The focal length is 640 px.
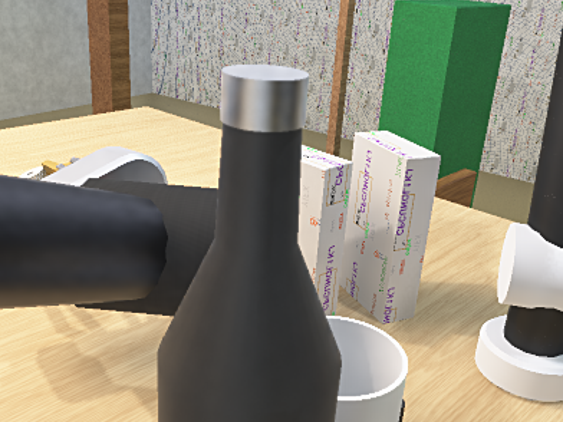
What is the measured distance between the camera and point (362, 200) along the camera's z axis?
65.5 cm

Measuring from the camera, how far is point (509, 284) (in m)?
0.524

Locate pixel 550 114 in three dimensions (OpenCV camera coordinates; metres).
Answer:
(0.221, -0.079, 0.531)

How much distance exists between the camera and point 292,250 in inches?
9.39

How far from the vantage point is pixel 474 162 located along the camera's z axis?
2.266 m

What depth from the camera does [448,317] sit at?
66.7 cm

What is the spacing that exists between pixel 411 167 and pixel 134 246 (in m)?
0.310

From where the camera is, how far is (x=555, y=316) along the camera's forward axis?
0.533 metres

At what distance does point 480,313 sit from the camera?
26.75 inches

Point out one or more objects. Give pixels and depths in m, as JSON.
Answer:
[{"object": "bottle", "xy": [249, 359], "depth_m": 0.230}, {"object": "box", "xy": [388, 223], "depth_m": 0.618}]

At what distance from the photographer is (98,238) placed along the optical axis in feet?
1.094

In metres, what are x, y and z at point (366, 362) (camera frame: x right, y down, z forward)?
(0.058, 0.103, 0.434)
